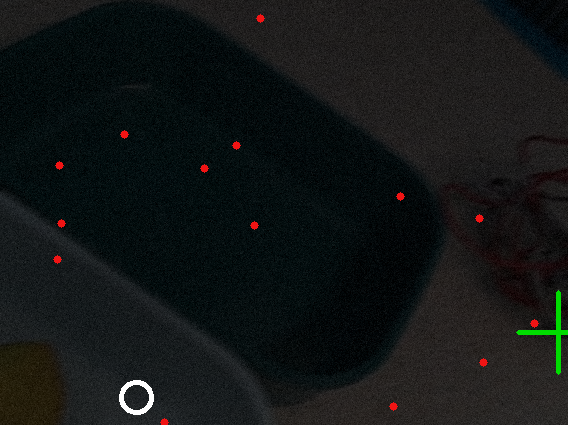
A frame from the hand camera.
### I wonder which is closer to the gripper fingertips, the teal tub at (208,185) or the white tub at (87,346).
The white tub.

